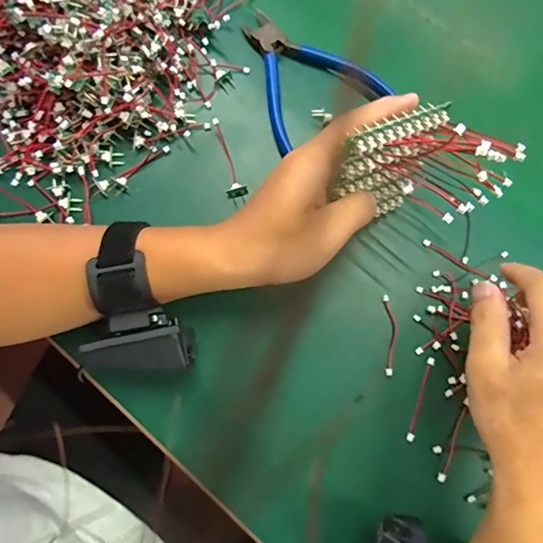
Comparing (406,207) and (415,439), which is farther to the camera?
(406,207)

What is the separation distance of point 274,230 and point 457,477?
0.206 metres

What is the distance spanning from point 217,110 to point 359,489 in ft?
0.975

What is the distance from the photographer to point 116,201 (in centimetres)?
35.1

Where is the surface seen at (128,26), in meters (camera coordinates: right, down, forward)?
(-0.103, -0.177, 0.332)

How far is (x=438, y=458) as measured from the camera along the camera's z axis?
0.309 metres

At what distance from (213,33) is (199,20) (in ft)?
0.055

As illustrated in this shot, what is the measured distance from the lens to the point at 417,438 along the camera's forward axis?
312mm

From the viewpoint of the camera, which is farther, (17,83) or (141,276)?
(17,83)

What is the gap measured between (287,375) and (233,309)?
6.1 centimetres

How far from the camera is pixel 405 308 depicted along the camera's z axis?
330 millimetres

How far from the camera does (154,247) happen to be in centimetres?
27.6

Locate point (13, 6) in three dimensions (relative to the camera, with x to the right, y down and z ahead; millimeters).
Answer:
(-170, -175, 304)

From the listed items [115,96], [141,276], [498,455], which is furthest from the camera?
[115,96]

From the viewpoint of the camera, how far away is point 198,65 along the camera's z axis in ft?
1.201

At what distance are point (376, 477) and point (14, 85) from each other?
374mm

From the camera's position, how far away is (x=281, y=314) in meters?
0.333

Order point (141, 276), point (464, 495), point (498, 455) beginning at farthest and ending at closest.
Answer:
point (464, 495)
point (141, 276)
point (498, 455)

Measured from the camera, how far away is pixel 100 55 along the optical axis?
1.050 ft

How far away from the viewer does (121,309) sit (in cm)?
28.5

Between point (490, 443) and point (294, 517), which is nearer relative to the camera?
point (490, 443)

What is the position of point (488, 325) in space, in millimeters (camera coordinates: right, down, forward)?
(124, 31, 264)

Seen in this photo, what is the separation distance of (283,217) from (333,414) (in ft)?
0.481
